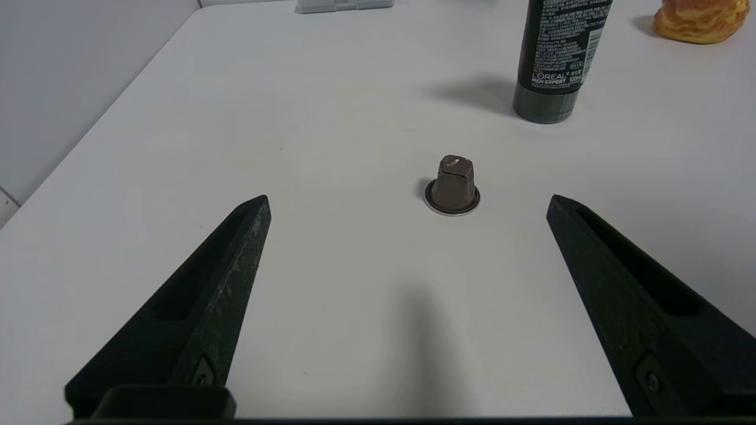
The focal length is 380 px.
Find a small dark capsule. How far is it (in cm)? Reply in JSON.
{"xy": [453, 186], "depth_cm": 27.5}
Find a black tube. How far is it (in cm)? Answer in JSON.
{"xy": [558, 59], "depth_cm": 31.0}
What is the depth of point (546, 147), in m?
0.33
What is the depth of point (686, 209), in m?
0.27
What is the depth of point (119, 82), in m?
0.46
